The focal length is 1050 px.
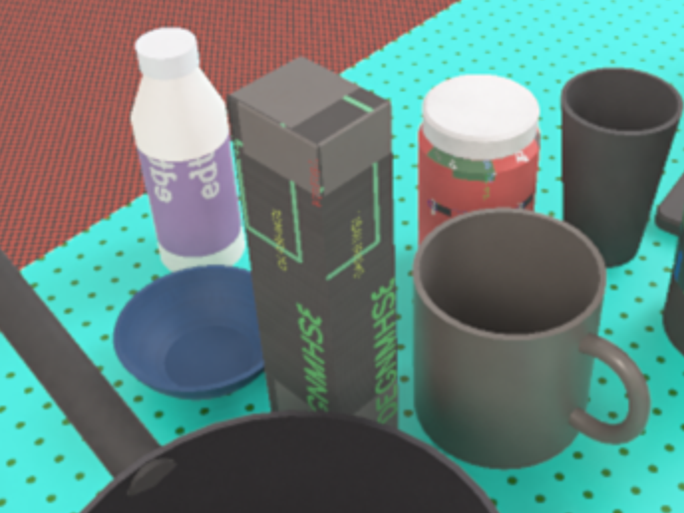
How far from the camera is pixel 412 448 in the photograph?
40.7cm

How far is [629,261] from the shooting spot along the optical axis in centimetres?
61.0

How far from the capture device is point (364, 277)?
0.420 metres

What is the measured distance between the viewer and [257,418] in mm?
418

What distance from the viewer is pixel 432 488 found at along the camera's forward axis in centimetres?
41.3

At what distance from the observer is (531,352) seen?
17.82 inches

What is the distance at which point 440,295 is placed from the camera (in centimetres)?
53.2

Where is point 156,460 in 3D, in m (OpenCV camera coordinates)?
(-0.070, 0.077, 0.408)

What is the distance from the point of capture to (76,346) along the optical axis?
44.1 centimetres
